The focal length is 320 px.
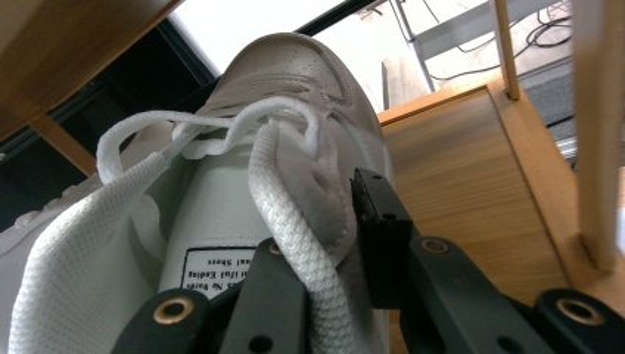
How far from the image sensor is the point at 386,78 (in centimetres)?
230.4

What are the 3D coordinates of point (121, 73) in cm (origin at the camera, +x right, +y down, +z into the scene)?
(-85.5, -46.6, 143.1)

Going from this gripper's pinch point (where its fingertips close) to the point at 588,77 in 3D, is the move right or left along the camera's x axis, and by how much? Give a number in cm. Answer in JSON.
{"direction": "right", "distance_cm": 7.1}

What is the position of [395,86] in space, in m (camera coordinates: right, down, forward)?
(0.566, -0.610, 2.161)

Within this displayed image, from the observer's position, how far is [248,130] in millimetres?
136

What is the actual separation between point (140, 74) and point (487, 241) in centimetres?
161.1

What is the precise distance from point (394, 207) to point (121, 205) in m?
0.074

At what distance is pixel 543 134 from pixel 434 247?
0.549 feet

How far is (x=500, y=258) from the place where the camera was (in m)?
0.156

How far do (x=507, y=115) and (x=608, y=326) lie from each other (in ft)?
0.655

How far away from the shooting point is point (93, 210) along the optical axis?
0.267 ft

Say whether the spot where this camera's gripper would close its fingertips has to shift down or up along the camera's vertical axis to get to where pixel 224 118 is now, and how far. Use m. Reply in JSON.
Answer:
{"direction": "up", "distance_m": 0.032}

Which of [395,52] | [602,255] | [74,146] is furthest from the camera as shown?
[395,52]

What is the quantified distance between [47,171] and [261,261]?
1.425m

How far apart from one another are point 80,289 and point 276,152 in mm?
60

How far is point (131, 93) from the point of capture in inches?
58.07

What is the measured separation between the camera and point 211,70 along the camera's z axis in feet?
4.892

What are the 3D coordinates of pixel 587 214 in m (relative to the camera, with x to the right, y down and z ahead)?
(0.109, 0.015, 0.125)

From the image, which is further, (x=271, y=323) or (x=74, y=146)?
(x=74, y=146)

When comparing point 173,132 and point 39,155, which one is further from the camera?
point 39,155

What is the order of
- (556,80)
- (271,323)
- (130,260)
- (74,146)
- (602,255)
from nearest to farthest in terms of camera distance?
1. (271,323)
2. (130,260)
3. (602,255)
4. (74,146)
5. (556,80)

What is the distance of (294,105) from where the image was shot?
11.6cm

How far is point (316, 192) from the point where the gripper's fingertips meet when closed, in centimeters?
3.3

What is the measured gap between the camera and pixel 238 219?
0.350 feet

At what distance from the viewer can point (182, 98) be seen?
149.0 cm

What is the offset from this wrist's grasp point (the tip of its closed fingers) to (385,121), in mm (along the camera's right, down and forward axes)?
(59, -57, 184)
